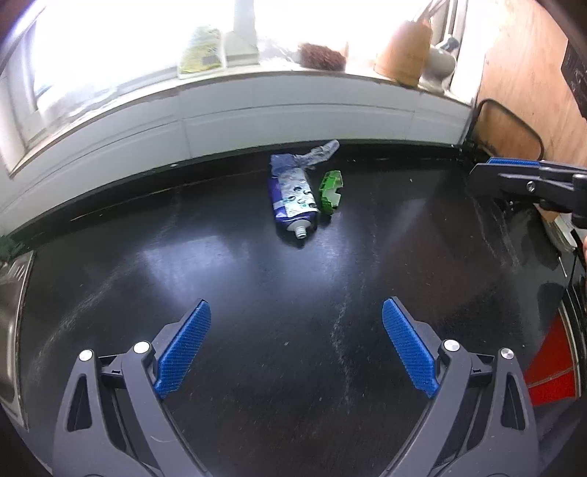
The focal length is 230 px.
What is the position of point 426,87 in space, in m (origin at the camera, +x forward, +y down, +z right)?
(0.339, -0.323, 0.284)

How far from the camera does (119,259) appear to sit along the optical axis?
0.254m

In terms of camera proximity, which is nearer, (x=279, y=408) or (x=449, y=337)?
(x=279, y=408)

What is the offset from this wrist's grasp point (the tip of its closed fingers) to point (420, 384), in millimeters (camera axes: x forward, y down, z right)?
(-66, 23, 49)

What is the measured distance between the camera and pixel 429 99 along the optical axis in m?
0.353

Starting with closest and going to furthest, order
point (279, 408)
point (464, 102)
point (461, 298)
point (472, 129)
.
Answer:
point (279, 408), point (461, 298), point (464, 102), point (472, 129)

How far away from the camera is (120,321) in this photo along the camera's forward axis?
202 millimetres

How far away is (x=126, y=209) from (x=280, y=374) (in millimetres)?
358

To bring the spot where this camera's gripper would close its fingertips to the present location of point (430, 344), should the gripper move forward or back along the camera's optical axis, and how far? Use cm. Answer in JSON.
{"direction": "back", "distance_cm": 5.9}

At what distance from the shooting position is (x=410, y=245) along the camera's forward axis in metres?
0.299

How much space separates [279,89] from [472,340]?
0.456m

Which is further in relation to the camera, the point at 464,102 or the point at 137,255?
the point at 464,102

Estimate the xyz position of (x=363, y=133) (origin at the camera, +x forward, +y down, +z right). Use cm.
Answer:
(39.7, -20.7, 13.6)

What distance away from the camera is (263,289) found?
0.249 metres

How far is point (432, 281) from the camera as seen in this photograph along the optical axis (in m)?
0.263

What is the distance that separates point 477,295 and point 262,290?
31.3 centimetres

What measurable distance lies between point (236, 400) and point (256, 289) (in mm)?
125

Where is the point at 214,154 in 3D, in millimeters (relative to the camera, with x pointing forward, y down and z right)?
(346, -141, -135)

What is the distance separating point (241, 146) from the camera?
0.354 m

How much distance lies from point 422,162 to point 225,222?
45.8cm

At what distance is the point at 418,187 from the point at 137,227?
0.509m

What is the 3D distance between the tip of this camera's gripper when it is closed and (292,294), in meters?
0.120

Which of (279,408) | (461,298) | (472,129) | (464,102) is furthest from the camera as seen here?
(472,129)

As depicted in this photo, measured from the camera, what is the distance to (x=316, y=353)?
20.7cm

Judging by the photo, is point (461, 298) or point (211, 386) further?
point (461, 298)

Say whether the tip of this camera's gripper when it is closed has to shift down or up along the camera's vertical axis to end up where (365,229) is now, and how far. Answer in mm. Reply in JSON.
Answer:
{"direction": "up", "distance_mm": 47}

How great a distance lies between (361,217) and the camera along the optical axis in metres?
0.327
